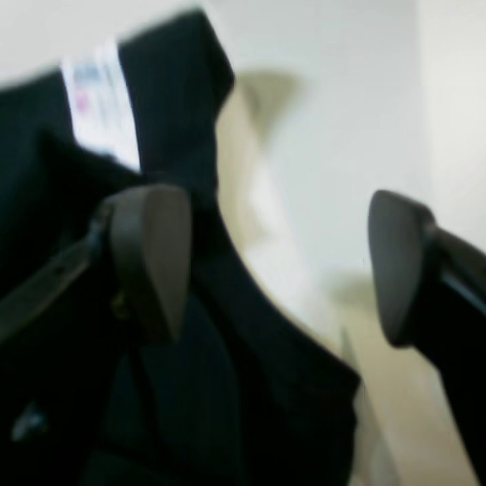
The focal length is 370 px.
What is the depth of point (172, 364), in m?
0.135
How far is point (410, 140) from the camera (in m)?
0.186
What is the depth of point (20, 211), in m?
0.152
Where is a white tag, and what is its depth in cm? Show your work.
Pixel: (98, 100)
Edge pixels: (71, 116), (130, 105)
Span in the image = √((130 - 71)² + (116 - 105)²) = 60 px
Physical span ≈ 2.7 cm
Distance = focal length · physical span / span in the image = 370 · 2.7 / 60 = 16.7 cm
